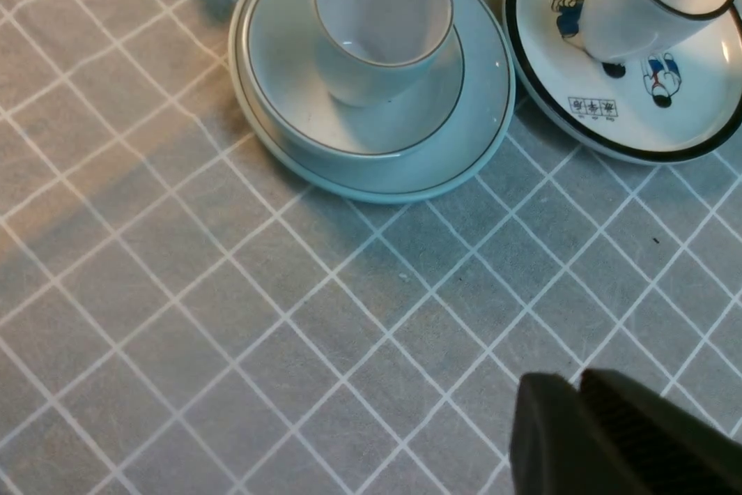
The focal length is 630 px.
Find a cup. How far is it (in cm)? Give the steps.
Location: (383, 35)
Edge pixels: (315, 49), (439, 49)
Size in the image = 439 - 315 = 124 px
True size ≈ 6.5 cm
Distance = focal length * true size / size in the image = 630 * 6.5 / 124 = 33.0 cm
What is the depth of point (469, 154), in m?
0.40
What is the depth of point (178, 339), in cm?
34.8
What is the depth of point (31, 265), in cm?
34.2
